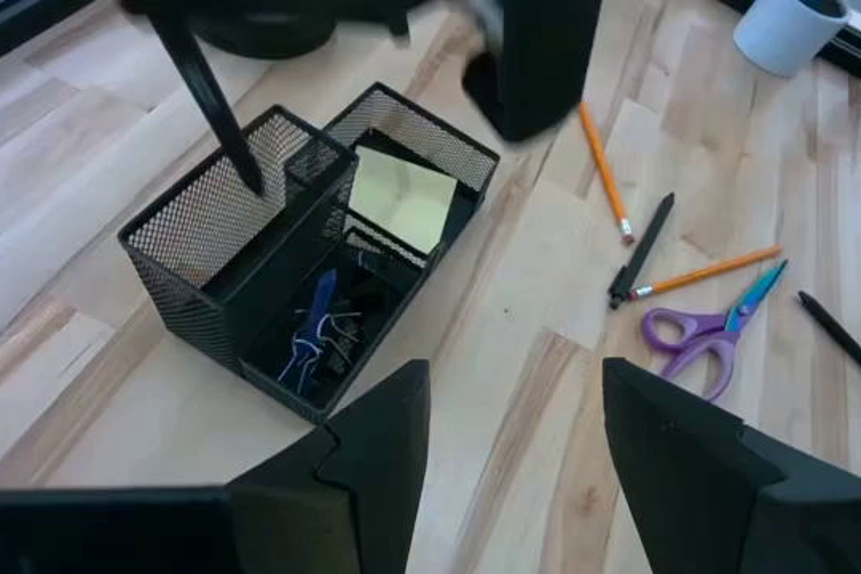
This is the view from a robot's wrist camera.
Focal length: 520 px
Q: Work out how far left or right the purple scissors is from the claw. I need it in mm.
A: right 156
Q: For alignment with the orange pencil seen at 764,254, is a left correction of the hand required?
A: No
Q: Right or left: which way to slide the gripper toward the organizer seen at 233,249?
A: left
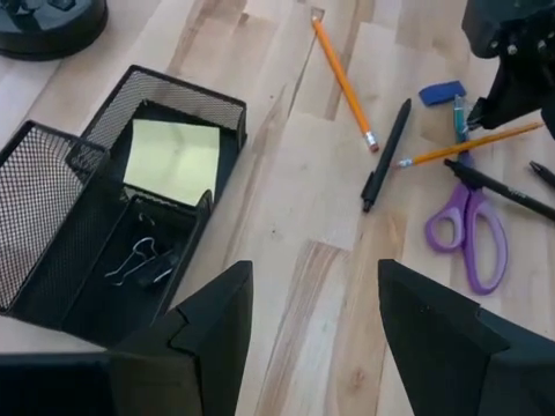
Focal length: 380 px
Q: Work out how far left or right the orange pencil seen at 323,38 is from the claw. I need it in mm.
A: right 33
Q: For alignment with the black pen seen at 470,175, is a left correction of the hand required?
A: No
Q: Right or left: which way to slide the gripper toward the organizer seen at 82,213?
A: left
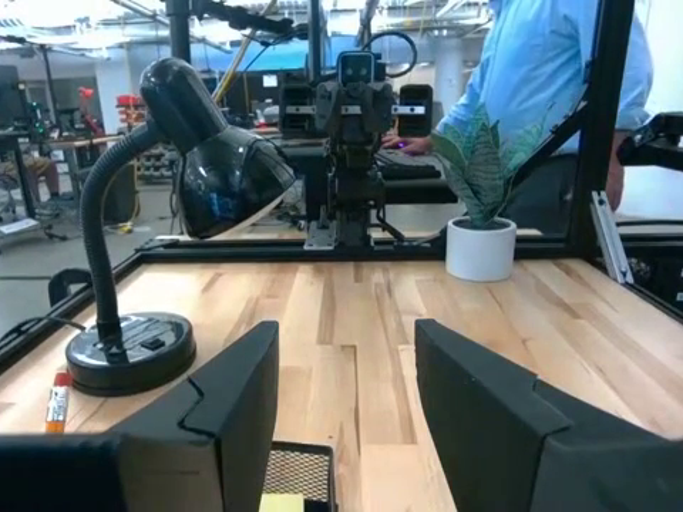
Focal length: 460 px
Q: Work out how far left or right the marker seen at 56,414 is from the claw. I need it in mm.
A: left 227
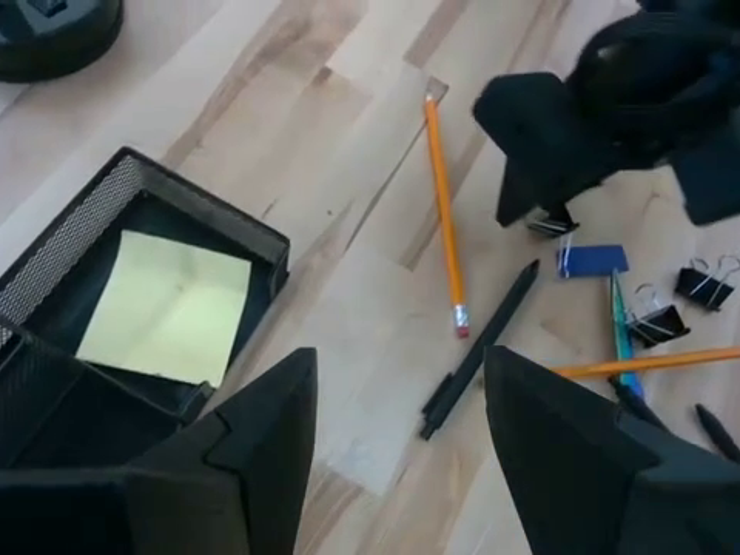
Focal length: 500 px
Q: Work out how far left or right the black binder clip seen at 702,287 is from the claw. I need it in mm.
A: right 230
